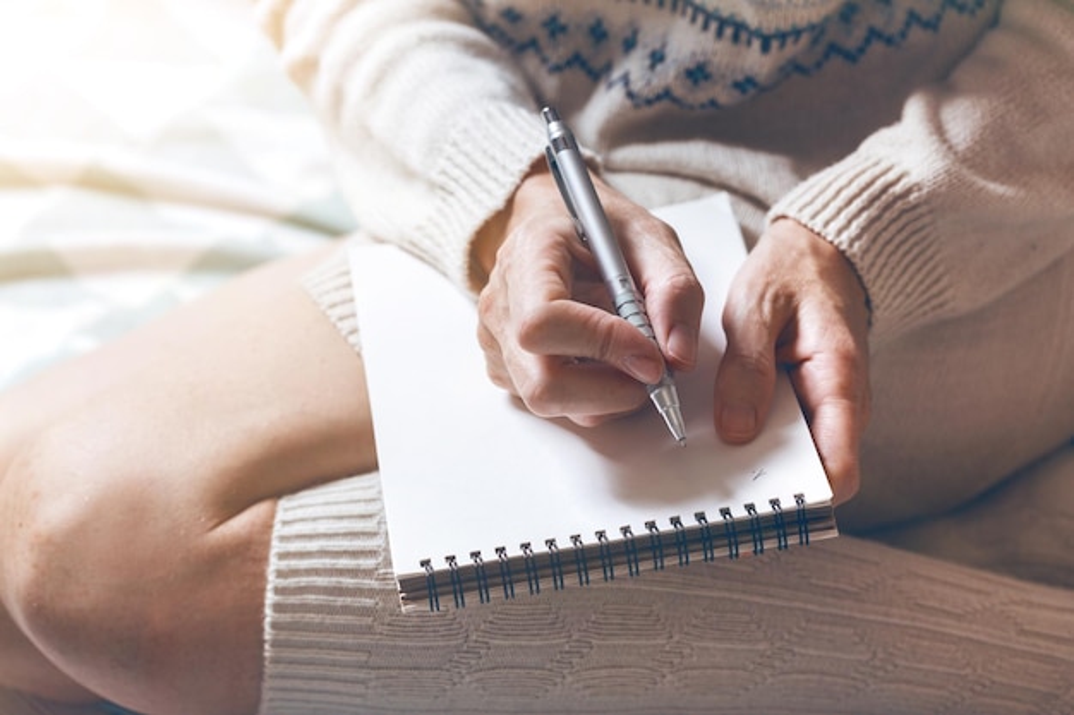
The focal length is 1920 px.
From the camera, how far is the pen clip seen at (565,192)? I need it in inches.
27.9in.

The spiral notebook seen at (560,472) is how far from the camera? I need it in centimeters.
67.4cm.

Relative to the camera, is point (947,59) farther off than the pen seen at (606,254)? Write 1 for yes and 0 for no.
1

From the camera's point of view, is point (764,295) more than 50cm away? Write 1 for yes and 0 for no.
1

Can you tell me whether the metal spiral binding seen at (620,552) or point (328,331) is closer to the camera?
The metal spiral binding seen at (620,552).

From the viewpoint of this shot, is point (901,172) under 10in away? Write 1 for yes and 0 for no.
0

